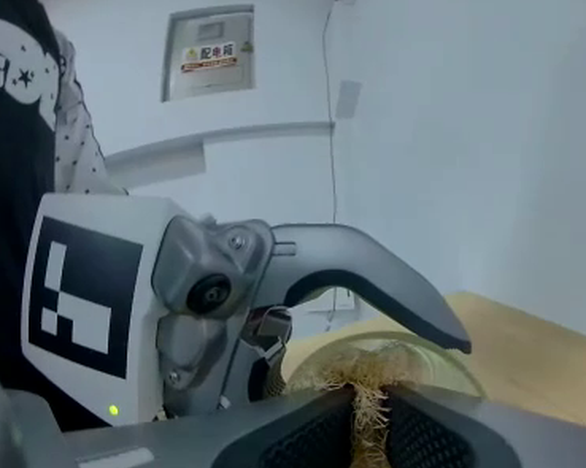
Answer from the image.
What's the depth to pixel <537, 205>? 31.3cm
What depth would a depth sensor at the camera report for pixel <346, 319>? 131.6cm
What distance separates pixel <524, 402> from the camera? 16.6cm
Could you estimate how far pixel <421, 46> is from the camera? 59.0cm
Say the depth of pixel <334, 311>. 131.8cm
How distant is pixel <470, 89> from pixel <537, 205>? 33.4cm
